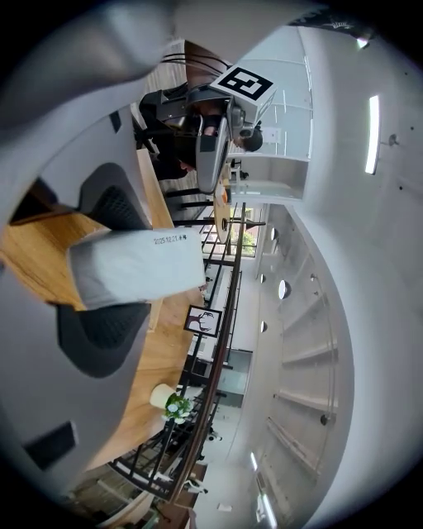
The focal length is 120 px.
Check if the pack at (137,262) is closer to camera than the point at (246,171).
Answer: yep
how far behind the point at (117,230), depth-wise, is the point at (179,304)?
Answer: 0.53m
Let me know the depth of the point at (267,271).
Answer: 6.24m
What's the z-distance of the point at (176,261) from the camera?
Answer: 0.10m
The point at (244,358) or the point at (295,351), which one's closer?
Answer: the point at (295,351)
